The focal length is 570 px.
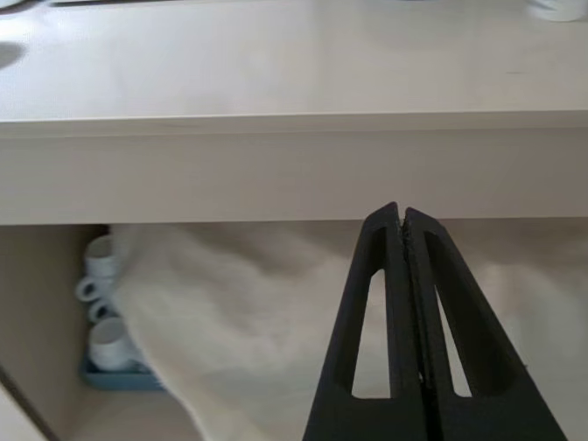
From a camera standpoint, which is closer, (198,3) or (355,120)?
(355,120)

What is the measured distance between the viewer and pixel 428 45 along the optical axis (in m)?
0.48

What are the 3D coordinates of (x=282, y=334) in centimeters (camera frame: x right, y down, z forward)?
(-1.3, 14.4, 72.0)

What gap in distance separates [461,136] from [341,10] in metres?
0.22

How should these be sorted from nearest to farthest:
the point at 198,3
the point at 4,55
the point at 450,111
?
1. the point at 450,111
2. the point at 4,55
3. the point at 198,3

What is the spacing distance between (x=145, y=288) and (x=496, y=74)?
515 mm

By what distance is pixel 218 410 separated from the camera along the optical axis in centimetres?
74.4

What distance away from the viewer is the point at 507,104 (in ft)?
1.29

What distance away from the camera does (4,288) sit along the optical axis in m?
0.69

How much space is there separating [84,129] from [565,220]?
1.810ft

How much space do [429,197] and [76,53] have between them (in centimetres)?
33.3

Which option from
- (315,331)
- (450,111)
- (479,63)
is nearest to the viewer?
(450,111)

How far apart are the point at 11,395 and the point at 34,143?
1.253 ft

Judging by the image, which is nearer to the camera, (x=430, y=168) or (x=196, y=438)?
(x=430, y=168)

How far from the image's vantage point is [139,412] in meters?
0.80

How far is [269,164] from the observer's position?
1.448 ft

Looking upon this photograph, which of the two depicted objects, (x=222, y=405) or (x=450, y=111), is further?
(x=222, y=405)

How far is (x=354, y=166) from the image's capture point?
433 millimetres

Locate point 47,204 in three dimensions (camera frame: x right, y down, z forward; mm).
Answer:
(-202, -13, 496)

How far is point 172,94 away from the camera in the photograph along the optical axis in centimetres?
45.1

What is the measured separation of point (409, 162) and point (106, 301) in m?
0.56

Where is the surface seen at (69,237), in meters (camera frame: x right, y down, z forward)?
(-0.302, 0.024, 0.811)

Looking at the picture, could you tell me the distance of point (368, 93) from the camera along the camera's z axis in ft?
1.39
